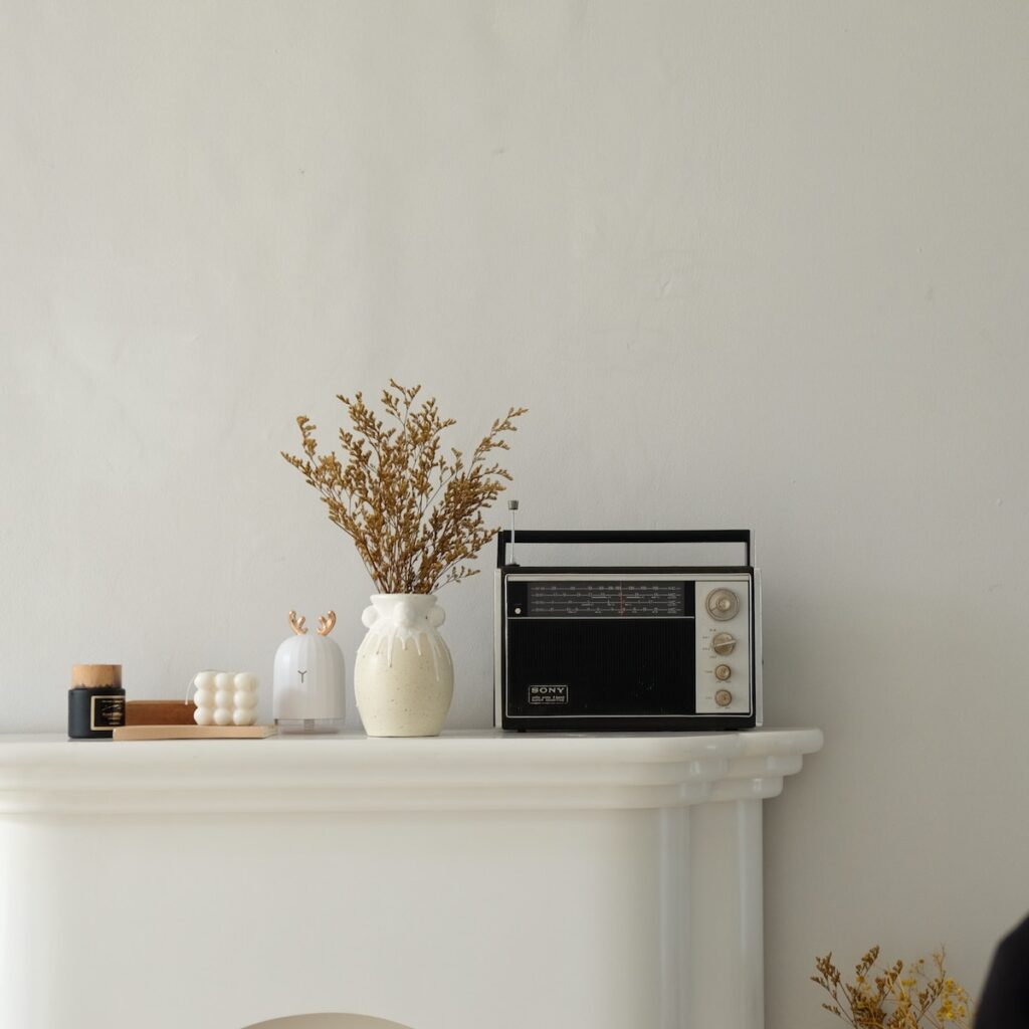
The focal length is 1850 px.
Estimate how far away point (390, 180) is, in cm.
200.6
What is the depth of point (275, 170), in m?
2.008
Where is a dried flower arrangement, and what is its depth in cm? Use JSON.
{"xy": [408, 489], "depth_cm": 179.9}
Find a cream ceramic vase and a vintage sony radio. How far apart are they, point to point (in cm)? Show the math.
Cream ceramic vase: at (403, 667), depth ≈ 174.7 cm
Vintage sony radio: at (627, 636), depth ≈ 178.8 cm
Offset across the image ≈ 21.5 cm
Depth offset = 178.8 − 174.7 = 4.1 cm
Distance = √(offset across the image² + depth offset²) = √(21.5² + 4.1²) = 21.9 cm
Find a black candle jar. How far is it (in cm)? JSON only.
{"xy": [95, 701], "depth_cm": 177.4}
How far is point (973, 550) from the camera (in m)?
1.966
